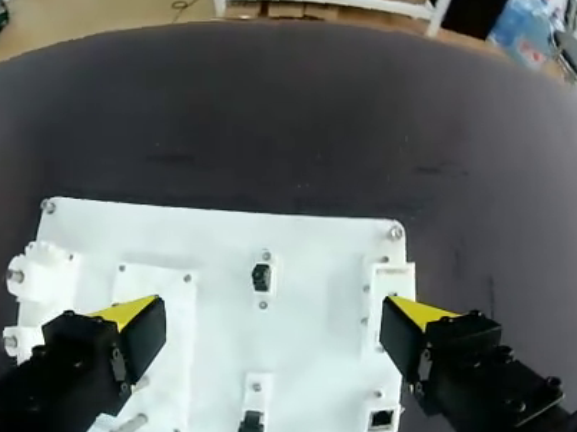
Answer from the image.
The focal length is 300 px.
What depth does the camera see the point at (312, 376) at? Tell me briefly.
Maybe 0.173 meters.
What's the distance to the point at (186, 55) from the camera position? Tell me briefly.
0.263 meters from the camera.
How far is the point at (242, 305) located from the point at (317, 29)? Tell me briefly.
Around 0.276 meters.
Along the viewing direction, how far away is the point at (398, 279)? Tell me briefly.
Its depth is about 0.172 meters.
In terms of depth, which comes first from the camera: the point at (40, 140) or the point at (242, 305)? Tell me briefly.
the point at (242, 305)
What's the distance from my viewpoint to the point at (441, 152)? Tell me briefly.
Roughly 0.231 meters from the viewpoint.
